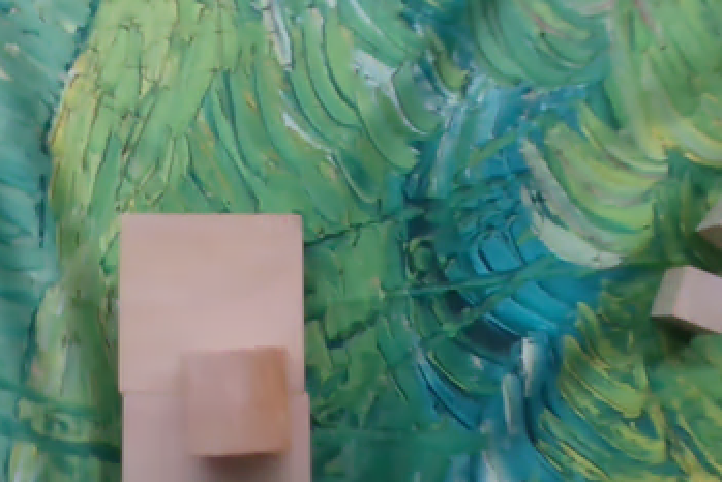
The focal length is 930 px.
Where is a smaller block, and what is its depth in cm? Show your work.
Position in the image: (234, 379)
Endpoints: (233, 351), (239, 454)
Span in pixels = sqrt((239 - 233)**2 + (454 - 351)**2) = 103 px
Real span ~ 3.0 cm
Distance = focal length * real span / span in pixels = 930 * 3.0 / 103 = 27.1 cm
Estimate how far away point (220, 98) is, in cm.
37.2
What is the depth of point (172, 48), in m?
0.37
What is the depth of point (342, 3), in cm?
37.4
